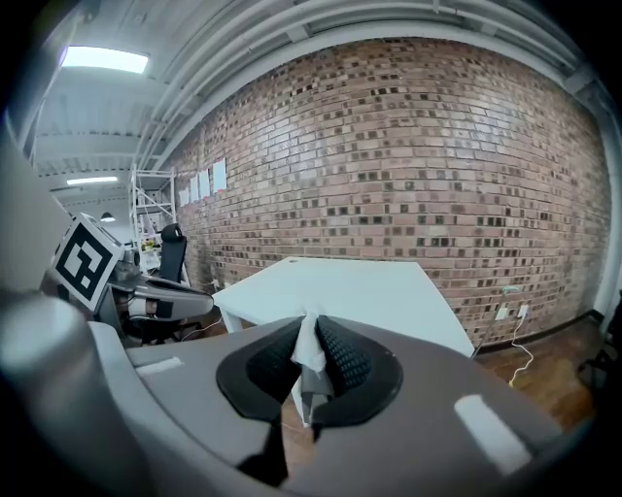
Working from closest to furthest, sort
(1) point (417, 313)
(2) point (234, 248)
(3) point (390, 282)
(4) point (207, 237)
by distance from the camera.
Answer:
(1) point (417, 313)
(3) point (390, 282)
(2) point (234, 248)
(4) point (207, 237)

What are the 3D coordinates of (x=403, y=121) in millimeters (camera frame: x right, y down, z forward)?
(498, -673, 581)

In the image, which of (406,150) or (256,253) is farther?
(256,253)

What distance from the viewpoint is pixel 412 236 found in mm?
694

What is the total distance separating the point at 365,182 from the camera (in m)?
0.738

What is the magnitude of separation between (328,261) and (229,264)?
103.8 cm

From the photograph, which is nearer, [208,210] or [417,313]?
[417,313]

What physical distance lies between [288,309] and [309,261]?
0.472 meters

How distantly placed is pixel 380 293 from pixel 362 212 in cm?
47.8

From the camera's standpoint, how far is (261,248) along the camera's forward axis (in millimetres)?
1112

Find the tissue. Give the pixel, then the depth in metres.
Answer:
[309,350], 0.079 metres

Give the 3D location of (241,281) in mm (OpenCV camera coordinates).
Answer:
(-323, 171, 615)

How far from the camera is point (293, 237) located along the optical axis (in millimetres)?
978

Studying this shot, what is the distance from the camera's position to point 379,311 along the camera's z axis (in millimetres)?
364

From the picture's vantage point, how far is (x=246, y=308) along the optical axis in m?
0.417

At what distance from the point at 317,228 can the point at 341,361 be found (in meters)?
0.851

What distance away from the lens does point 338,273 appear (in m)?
0.658

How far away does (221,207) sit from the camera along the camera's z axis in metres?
1.237
